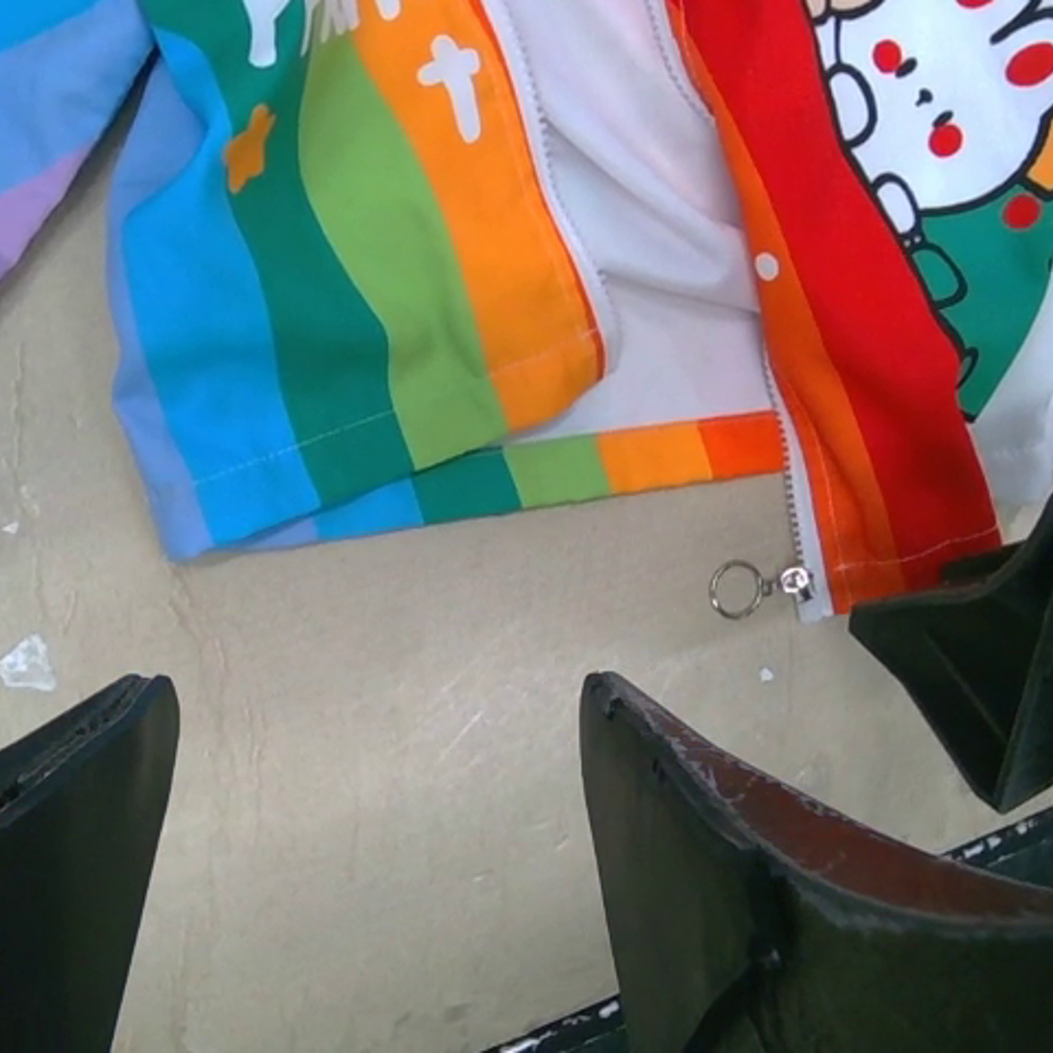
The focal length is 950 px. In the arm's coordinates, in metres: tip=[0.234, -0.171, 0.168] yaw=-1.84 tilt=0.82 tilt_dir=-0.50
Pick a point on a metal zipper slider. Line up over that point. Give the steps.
Metal zipper slider: at (795, 580)
Where the gripper would land: (279, 596)
Error right in the image ~ 0.187 m
Error up in the image ~ 0.002 m
Image right, in the arm's axes = (cos(yaw), sin(yaw)) = (cos(-1.84), sin(-1.84)) = (-0.266, -0.964)
Image up, in the arm's axes = (-sin(yaw), cos(yaw)) = (0.964, -0.266)
Move = error right * image right + error up * image up = 0.187 * (-0.266, -0.964) + 0.002 * (0.964, -0.266) = (-0.048, -0.181) m
Goal = tip + move = (0.234, -0.171) + (-0.048, -0.181) = (0.186, -0.352) m
Length of the move = sqrt((-0.048)**2 + (-0.181)**2) = 0.187 m
Lined up before the move (within 0.02 m)? 0.187 >= 0.02, so no
